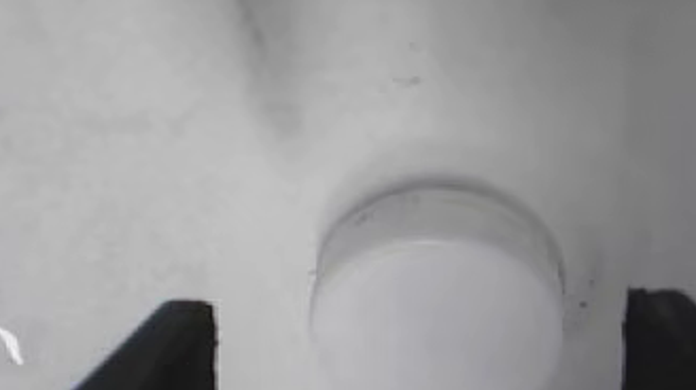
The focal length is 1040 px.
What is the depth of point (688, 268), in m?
0.160
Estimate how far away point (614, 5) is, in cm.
13.8
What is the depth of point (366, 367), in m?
0.161
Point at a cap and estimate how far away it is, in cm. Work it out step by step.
Location: (438, 304)
Opposite edges: (310, 305), (565, 305)
Apparent size = 565 - 310 = 255 px
Actual size: about 3.8 cm
Distance from the camera = focal length * actual size / apparent size = 1040 * 3.8 / 255 = 15.5 cm
